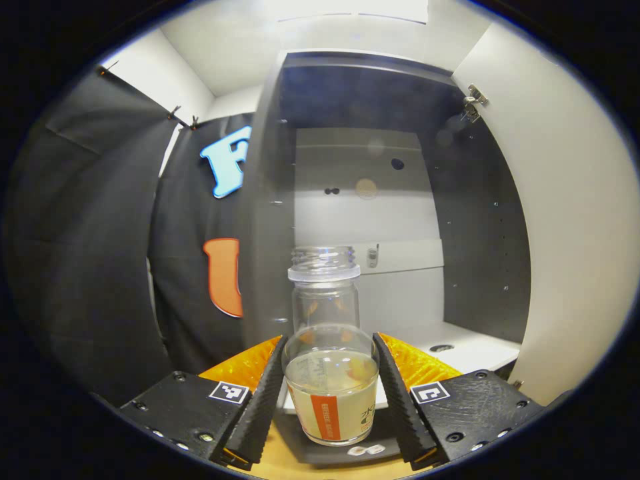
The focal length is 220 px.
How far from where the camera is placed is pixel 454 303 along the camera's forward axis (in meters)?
0.37

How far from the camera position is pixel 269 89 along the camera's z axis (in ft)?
0.61

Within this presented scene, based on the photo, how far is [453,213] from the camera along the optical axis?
37.9 cm

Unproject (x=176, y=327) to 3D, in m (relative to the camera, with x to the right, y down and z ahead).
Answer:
(-0.530, 0.349, 0.585)

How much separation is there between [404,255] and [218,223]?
1.900ft

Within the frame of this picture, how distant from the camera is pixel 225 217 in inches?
26.08

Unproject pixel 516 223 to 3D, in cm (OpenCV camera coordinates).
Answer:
(27.7, -2.9, 20.7)

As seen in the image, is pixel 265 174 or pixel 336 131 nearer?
pixel 265 174

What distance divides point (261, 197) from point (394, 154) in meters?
0.44

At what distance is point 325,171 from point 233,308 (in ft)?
1.69

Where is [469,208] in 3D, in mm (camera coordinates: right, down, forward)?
(277, -69, 323)

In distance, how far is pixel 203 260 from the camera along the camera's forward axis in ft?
2.06

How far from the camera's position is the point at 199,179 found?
69.2 centimetres

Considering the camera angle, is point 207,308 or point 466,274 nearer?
point 466,274

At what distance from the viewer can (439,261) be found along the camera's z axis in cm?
42.0

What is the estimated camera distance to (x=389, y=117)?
1.380 ft

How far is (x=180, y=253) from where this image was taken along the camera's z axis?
2.049 ft

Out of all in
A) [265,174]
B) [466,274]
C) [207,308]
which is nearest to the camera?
[265,174]

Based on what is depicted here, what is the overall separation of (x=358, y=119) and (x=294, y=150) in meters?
0.18

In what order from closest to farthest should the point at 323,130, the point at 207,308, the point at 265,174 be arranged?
the point at 265,174 < the point at 323,130 < the point at 207,308

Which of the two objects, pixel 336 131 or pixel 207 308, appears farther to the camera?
pixel 207 308

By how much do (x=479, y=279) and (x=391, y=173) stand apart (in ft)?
1.10

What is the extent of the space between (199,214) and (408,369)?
30.33 inches
